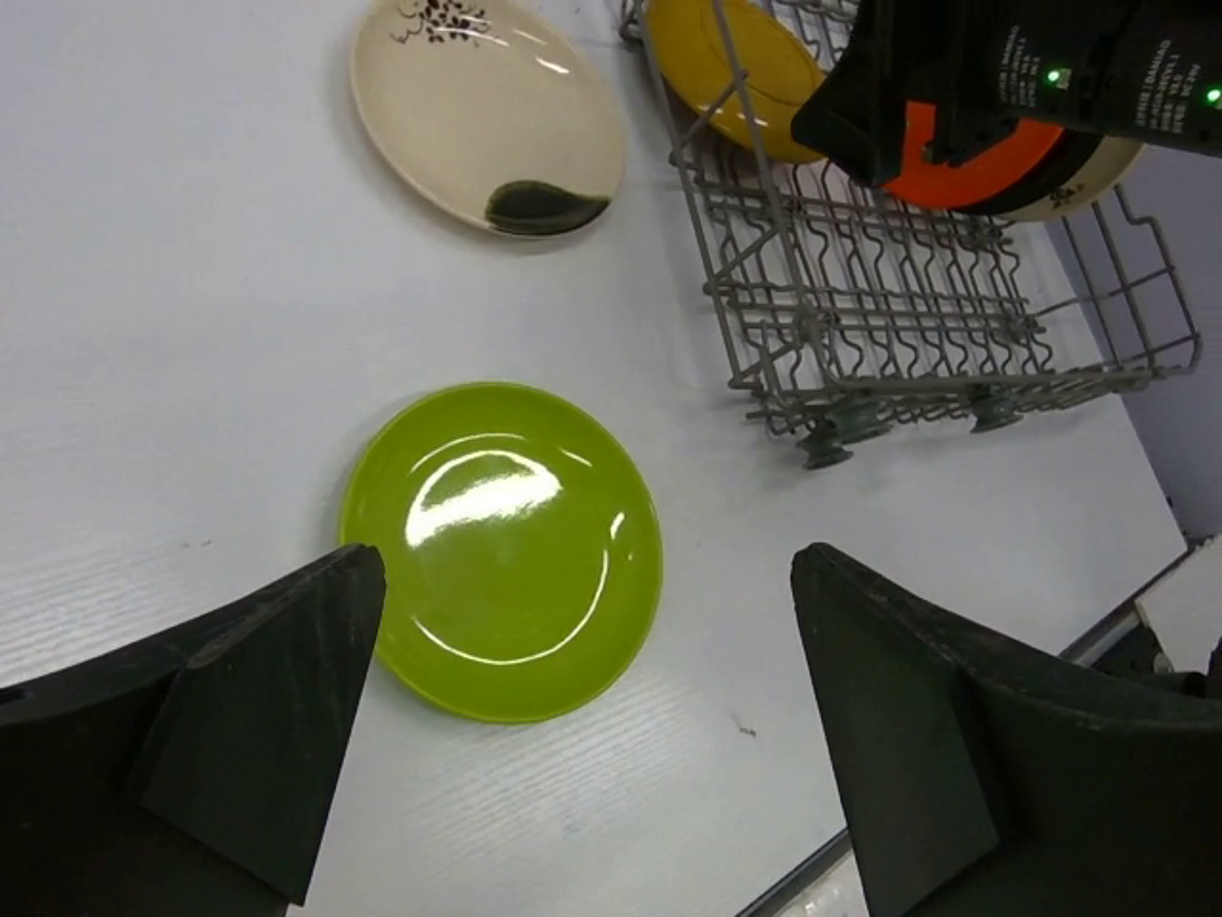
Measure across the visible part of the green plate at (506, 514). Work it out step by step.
Physical size: about 14.9 cm
Edge pixels: (457, 388), (556, 716)
Size in pixels = sqrt((556 - 457)^2 + (716 - 388)^2) = 343 px
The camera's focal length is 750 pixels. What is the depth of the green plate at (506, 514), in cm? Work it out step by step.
Distance from the camera = focal length * physical size / size in pixels = 750 * 14.9 / 343 = 32.6 cm
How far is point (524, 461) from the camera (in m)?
0.350
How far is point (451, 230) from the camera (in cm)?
36.9
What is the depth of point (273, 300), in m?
0.316
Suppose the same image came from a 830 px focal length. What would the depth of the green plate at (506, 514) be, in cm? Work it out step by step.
Distance from the camera = focal length * physical size / size in pixels = 830 * 14.9 / 343 = 36.1 cm
